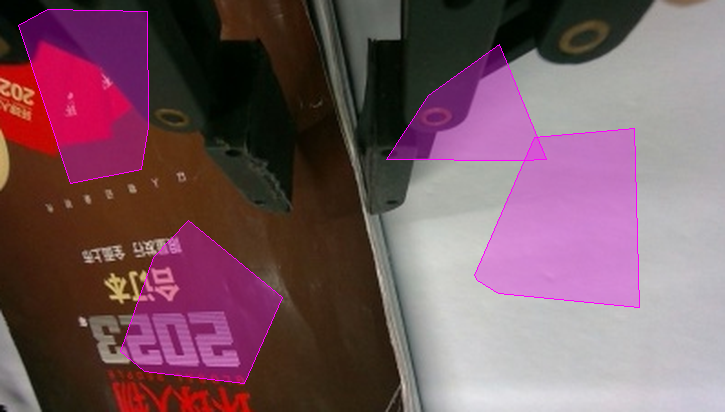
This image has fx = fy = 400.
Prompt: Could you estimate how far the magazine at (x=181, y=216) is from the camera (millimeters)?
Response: 140mm

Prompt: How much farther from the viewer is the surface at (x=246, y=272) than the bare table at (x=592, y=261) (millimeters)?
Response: 32mm

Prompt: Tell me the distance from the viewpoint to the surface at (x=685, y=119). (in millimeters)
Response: 88mm

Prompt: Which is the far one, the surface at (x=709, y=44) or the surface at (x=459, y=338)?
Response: the surface at (x=459, y=338)

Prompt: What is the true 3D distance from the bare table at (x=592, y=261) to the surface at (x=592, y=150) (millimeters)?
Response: 28mm

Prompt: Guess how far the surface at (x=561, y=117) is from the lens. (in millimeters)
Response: 98mm

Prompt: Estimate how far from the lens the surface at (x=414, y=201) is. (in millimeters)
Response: 101mm

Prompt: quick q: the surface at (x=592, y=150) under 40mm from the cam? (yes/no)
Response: no

